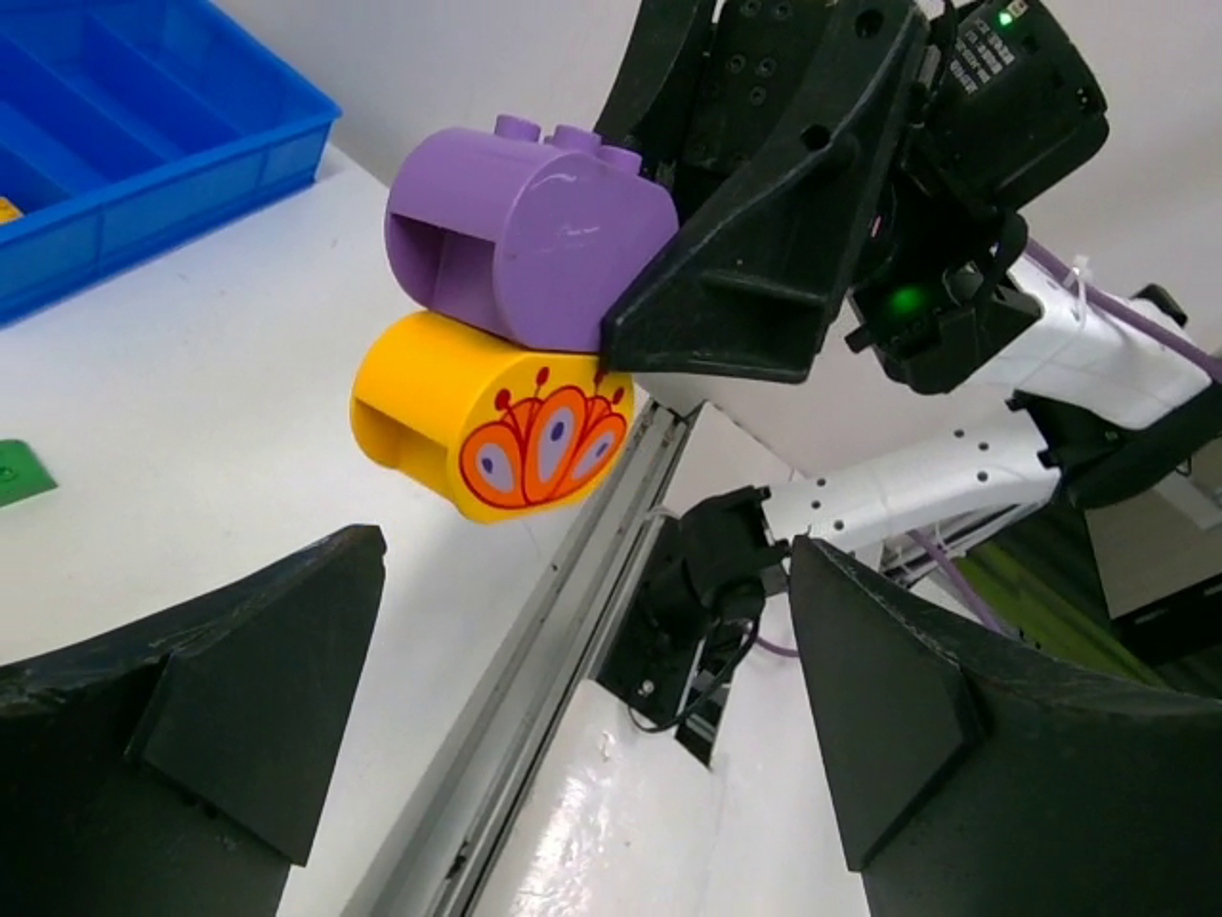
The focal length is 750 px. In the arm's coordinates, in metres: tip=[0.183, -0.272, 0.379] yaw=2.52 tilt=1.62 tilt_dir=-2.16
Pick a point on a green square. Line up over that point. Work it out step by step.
Green square: pixel (23, 476)
Going straight down, the gripper lands at: (237, 912)
Offset right in the image ≈ -0.189 m
Offset up in the image ≈ 0.195 m
Image right, in the arm's axes = (cos(yaw), sin(yaw)) = (cos(2.52), sin(2.52)) = (-0.813, 0.582)
Image up, in the arm's axes = (-sin(yaw), cos(yaw)) = (-0.582, -0.813)
Move = offset right × image right + offset up × image up = -0.189 × (-0.813, 0.582) + 0.195 × (-0.582, -0.813) = (0.040, -0.269) m
New position = tip + move = (0.183, -0.272) + (0.040, -0.269) = (0.223, -0.541) m
Distance to move = √(0.040² + (-0.269)²) = 0.272 m
Lined up already (within 0.02 m)? 0.272 ≥ 0.02, so no
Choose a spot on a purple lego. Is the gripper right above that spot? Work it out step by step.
Purple lego: pixel (520, 237)
Going straight down, the gripper lands at: (237, 912)
Offset right in the image ≈ -0.035 m (measured parallel to the ground, though from here the point appears right of the landing spot)
Offset up in the image ≈ 0.033 m
Image right, in the arm's axes = (cos(yaw), sin(yaw)) = (cos(2.52), sin(2.52)) = (-0.813, 0.582)
Image up, in the arm's axes = (-sin(yaw), cos(yaw)) = (-0.582, -0.813)
Move = offset right × image right + offset up × image up = -0.035 × (-0.813, 0.582) + 0.033 × (-0.582, -0.813) = (0.009, -0.047) m
New position = tip + move = (0.183, -0.272) + (0.009, -0.047) = (0.192, -0.319) m
Distance to move = √(0.009² + (-0.047)²) = 0.048 m
Lined up (within 0.02 m)? 0.048 ≥ 0.02, so no
